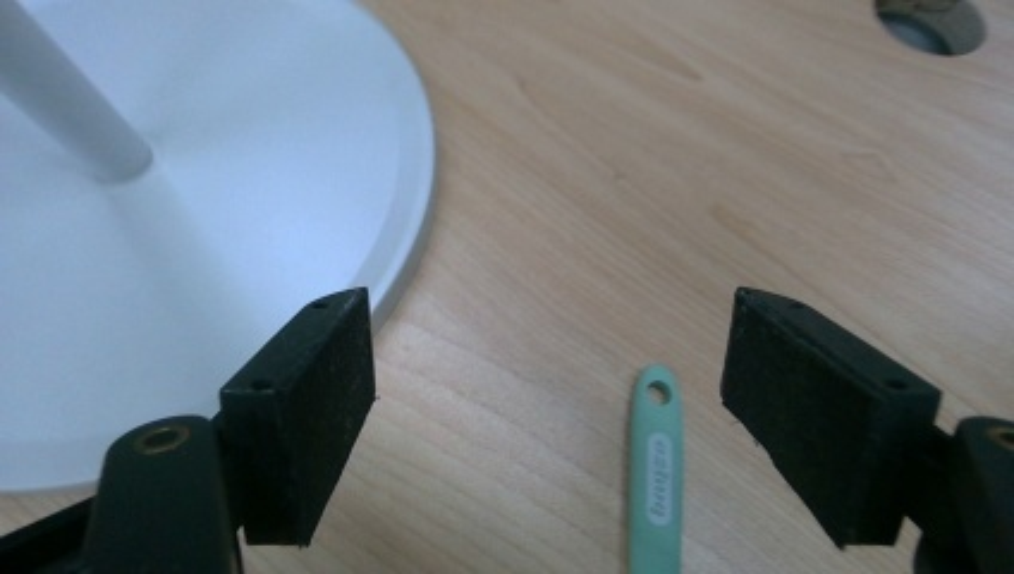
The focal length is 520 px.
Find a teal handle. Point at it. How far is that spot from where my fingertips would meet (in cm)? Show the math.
Where the fingertips would meet: at (546, 326), depth ≈ 11.2 cm
Teal handle: at (656, 412), depth ≈ 15.0 cm
Ahead = object depth - fingertip depth = 15.0 - 11.2 = 3.8 cm
Right of the fingertips ≈ 3.5 cm
Down from the fingertips ≈ 2.8 cm
Total distance = √(ahead² + right² + down²) = √(3.8² + 3.5² + 2.8²) = 5.9 cm
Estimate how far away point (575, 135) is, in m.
0.195
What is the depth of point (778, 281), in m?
0.174
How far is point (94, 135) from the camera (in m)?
0.152
